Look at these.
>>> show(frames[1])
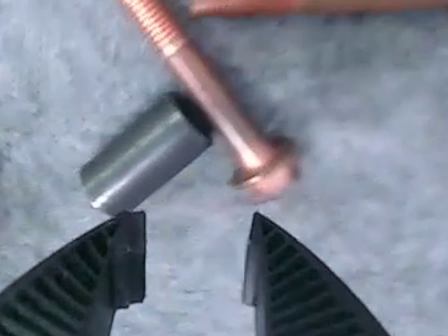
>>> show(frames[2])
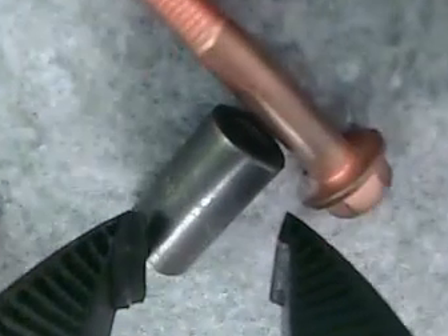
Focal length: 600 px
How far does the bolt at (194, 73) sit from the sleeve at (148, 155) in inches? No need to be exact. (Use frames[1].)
1

